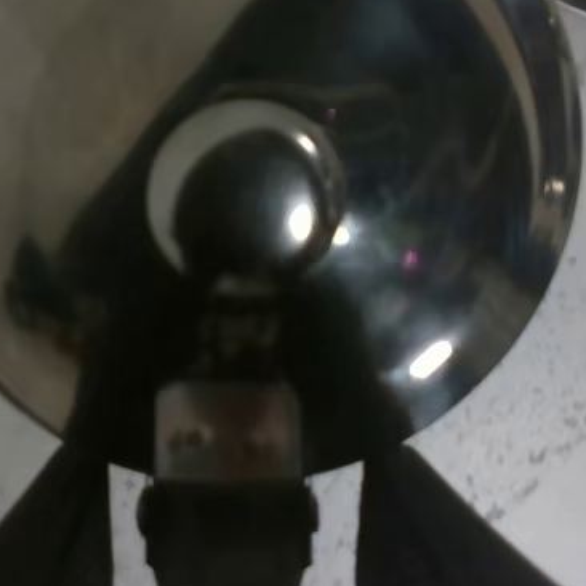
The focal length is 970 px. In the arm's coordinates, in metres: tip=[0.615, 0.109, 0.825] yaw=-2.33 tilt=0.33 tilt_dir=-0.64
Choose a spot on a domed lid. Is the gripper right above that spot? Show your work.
Domed lid: at (234, 180)
Going straight down, the gripper lands at: (239, 477)
Gap right in the picture: about 0.000 m
Gap up in the picture: about 0.039 m
Picture right, in the arm's axes = (cos(yaw), sin(yaw)) = (cos(-2.33), sin(-2.33)) = (-0.688, -0.725)
Picture up, in the arm's axes = (-sin(yaw), cos(yaw)) = (0.725, -0.688)
Move = gap right * picture right + gap up * picture up = 0.000 * (-0.688, -0.725) + 0.039 * (0.725, -0.688) = (0.028, -0.027) m
Goal = tip + move = (0.615, 0.109) + (0.028, -0.027) = (0.643, 0.082) m
Length of the move = sqrt(0.028^2 + (-0.027)^2) = 0.039 m
Lined up (within 0.02 m)? 0.039 >= 0.02, so no
